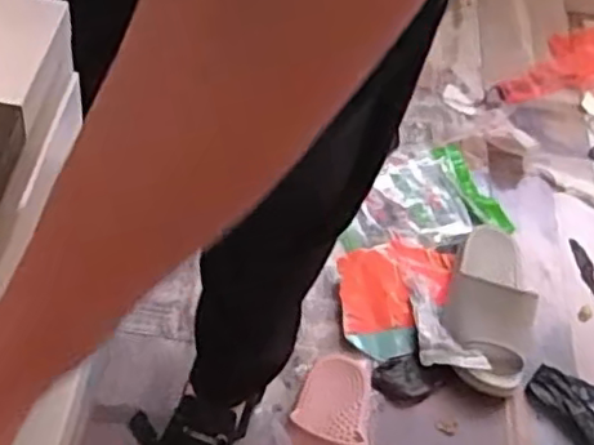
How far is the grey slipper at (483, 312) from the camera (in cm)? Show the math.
Opposite edges: (497, 228), (477, 393)
Physical size parallel to the image plane ~ 21.7 cm
Size in pixels = sqrt((497 - 477)**2 + (393 - 228)**2) = 166 px
Focal length ~ 760 px
Distance = focal length * physical size / size in pixels = 760 * 21.7 / 166 = 99.3 cm
